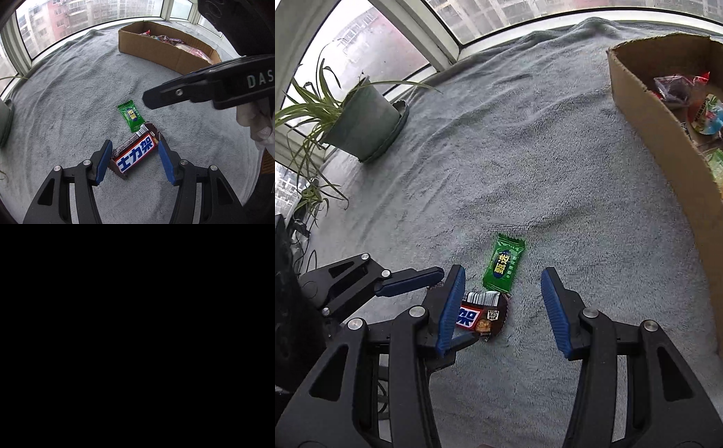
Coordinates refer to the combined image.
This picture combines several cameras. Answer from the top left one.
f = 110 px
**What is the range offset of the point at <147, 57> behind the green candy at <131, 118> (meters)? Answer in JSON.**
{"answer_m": 0.069}

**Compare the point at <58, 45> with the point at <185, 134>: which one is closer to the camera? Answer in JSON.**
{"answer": "point at <185, 134>"}

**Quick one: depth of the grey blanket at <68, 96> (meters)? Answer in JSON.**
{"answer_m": 0.165}

